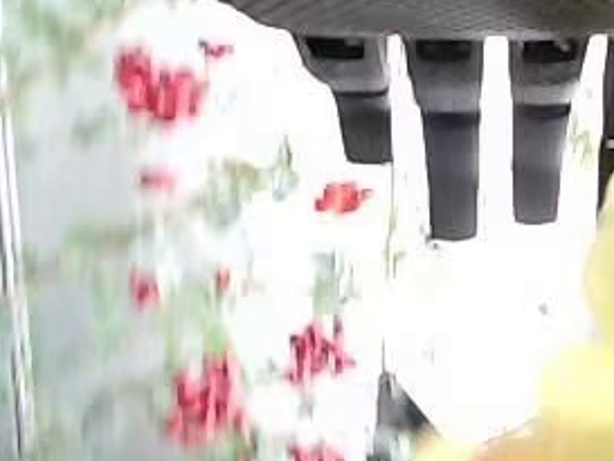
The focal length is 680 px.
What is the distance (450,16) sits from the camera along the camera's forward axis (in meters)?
0.080

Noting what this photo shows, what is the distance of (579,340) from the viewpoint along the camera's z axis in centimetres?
11.5

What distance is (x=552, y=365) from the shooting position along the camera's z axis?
116 mm

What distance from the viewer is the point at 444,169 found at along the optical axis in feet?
0.454

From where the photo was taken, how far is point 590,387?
0.108 meters

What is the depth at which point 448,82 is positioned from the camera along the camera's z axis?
129 mm

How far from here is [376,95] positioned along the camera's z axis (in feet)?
0.434
